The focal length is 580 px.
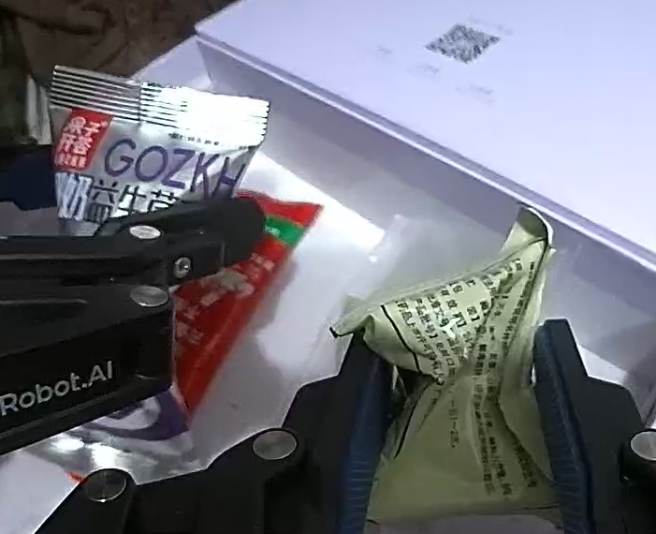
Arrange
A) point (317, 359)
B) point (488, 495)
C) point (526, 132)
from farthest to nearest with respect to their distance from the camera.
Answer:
point (317, 359) > point (526, 132) > point (488, 495)

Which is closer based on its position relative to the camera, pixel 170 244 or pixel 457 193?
pixel 170 244

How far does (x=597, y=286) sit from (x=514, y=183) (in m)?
0.04

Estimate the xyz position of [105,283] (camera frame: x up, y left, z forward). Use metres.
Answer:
(-0.004, 0.045, 0.110)

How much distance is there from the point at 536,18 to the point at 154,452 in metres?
0.20

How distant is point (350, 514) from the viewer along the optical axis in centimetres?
7.6

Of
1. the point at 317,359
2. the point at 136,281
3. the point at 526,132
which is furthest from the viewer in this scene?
the point at 317,359

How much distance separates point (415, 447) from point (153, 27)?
681mm

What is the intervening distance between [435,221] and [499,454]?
0.10m

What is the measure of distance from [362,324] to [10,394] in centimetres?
6.5

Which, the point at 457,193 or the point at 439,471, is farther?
the point at 457,193

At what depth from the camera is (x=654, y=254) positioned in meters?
0.12

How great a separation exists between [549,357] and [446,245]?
8.6 cm

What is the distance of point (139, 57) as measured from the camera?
655mm

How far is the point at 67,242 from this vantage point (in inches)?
4.27

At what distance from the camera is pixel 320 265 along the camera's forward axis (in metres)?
0.21

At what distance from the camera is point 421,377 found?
0.11 meters

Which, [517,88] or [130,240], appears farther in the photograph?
[517,88]

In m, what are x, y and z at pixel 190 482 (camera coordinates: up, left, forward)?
(-0.033, 0.022, 0.082)

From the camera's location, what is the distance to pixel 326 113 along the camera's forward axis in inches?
7.37

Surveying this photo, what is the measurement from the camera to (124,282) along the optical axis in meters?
0.11

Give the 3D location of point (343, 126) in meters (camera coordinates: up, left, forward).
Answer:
(0.045, -0.005, 0.184)

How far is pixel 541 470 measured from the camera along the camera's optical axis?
0.09 m
